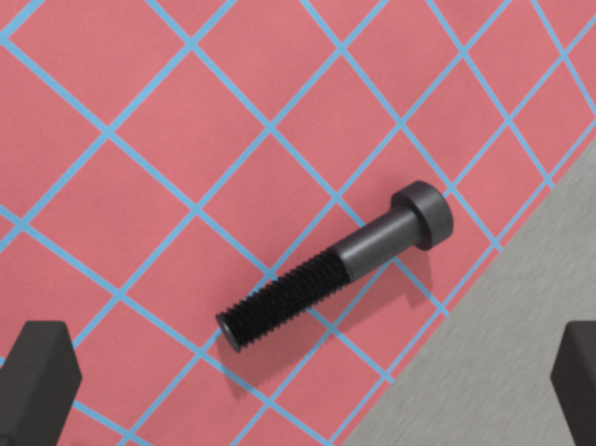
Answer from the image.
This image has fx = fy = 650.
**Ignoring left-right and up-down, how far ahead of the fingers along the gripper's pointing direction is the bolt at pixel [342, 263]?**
Around 43 mm to go.

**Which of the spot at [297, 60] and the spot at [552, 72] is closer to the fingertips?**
The spot at [297, 60] is nearer.

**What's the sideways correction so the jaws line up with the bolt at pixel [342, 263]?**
6 mm right to line up with the bolt at pixel [342, 263].

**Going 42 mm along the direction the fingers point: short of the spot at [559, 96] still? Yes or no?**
Yes

